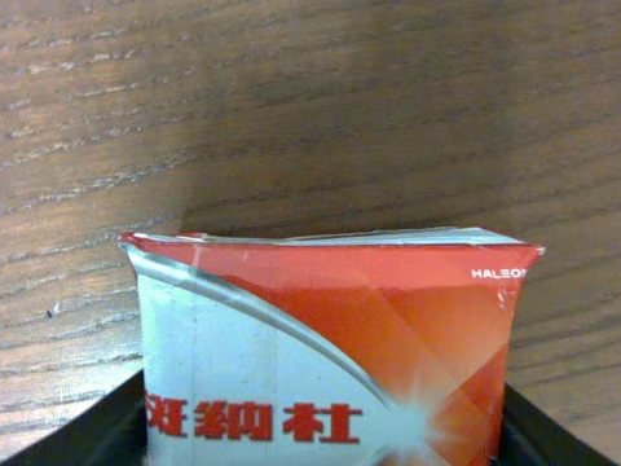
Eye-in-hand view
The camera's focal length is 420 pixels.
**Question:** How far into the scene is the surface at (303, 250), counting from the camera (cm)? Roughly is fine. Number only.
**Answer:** 6

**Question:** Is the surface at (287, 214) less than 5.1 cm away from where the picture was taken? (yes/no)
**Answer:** No

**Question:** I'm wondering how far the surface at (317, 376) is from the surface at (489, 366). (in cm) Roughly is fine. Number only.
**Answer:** 3

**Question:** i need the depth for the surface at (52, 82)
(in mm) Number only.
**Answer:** 94

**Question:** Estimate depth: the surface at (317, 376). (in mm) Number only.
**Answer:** 64

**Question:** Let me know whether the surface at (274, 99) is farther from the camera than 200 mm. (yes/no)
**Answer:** No

